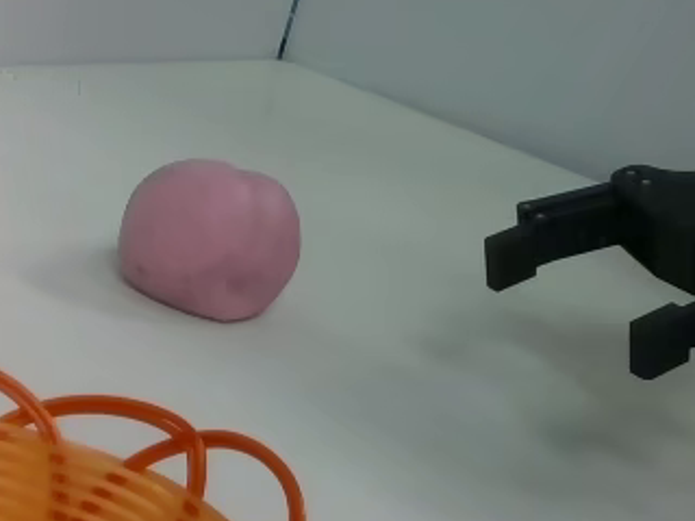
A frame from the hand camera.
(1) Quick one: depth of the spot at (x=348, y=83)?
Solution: 91.2cm
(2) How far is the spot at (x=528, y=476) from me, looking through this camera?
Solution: 39.9cm
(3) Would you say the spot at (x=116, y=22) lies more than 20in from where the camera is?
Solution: Yes
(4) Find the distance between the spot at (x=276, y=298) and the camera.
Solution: 47.7cm
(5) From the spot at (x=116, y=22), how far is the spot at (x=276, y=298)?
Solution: 33.0cm
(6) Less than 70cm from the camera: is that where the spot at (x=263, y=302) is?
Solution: Yes
